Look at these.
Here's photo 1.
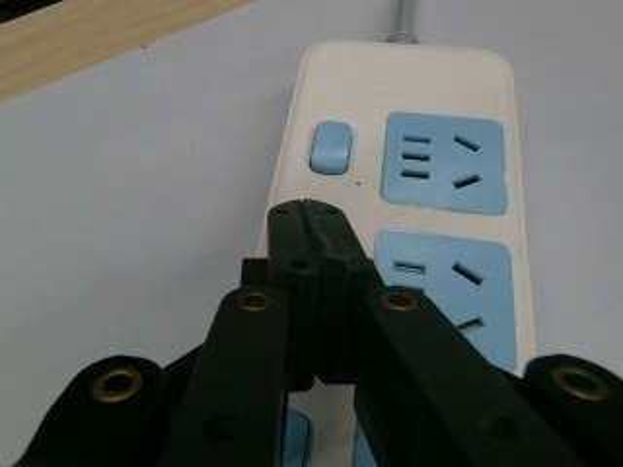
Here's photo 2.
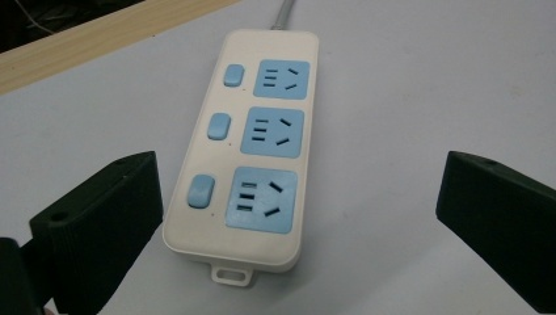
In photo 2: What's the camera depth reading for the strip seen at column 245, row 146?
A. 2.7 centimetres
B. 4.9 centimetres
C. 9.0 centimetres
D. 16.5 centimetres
D.
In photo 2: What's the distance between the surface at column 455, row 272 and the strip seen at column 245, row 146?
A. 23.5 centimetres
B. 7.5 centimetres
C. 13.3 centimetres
C.
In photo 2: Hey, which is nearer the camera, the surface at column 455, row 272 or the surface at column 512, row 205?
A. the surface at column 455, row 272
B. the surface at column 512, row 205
B.
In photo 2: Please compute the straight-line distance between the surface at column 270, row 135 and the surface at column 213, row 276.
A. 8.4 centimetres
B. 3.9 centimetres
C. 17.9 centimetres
A.
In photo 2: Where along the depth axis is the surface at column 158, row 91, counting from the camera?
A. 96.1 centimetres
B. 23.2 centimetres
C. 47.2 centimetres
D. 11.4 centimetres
B.
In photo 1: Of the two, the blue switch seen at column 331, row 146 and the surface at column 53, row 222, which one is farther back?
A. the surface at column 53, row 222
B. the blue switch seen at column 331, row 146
A.
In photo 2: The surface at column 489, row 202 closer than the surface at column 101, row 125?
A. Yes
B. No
A.
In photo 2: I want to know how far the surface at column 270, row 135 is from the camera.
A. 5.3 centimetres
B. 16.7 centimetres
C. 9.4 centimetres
B.
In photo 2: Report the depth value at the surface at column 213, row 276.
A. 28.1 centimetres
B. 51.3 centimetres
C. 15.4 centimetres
C.
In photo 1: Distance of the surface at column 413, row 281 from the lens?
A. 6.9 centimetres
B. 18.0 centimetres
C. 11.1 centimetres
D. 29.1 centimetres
C.
